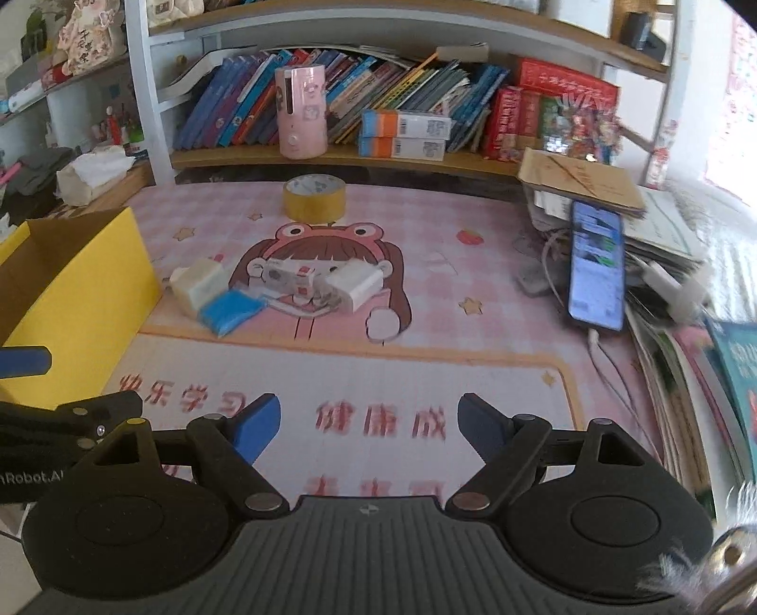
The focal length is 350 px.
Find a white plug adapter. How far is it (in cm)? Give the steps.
Pixel: (355, 284)
Opposite edges: (343, 265), (368, 299)
Span in pixels = √((368 − 343)² + (299 − 265)²) = 42 px
True span ≈ 4.4 cm
Depth = focal length × true span ÷ span in pixels = 350 × 4.4 ÷ 42 = 36.7 cm
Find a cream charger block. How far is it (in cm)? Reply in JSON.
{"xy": [199, 282], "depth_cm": 31.8}
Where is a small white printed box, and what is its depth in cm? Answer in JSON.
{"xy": [289, 279], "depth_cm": 35.0}
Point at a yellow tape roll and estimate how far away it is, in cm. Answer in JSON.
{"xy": [315, 199], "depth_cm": 44.7}
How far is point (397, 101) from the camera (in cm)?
53.2
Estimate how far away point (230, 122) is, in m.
0.583
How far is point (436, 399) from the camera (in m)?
0.276
